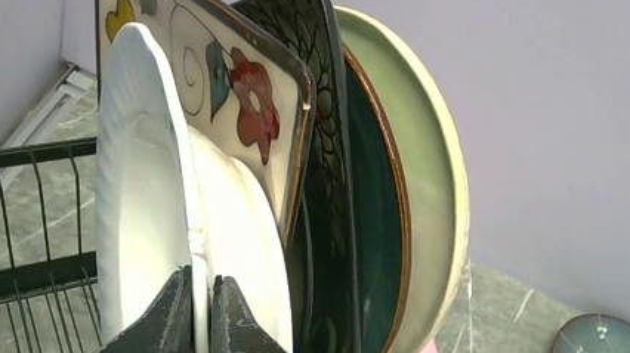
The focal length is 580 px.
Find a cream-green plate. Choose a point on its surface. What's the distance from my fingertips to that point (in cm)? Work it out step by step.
Where the fingertips would meet: pixel (208, 286), depth ≈ 14.9 cm
Cream-green plate: pixel (422, 126), depth ≈ 25.5 cm
Forward = object depth - fingertip depth = 25.5 - 14.9 = 10.6 cm
Right of the fingertips ≈ 9.0 cm
Down from the fingertips ≈ -5.8 cm
Distance = sqrt(forward^2 + right^2 + down^2) = sqrt(10.6^2 + 9.0^2 + (-5.8)^2) = 15.1 cm
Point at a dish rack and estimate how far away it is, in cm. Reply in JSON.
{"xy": [2, 309], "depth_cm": 53.6}
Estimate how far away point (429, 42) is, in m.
0.56
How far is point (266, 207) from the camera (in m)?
0.18
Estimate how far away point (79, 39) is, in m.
0.72
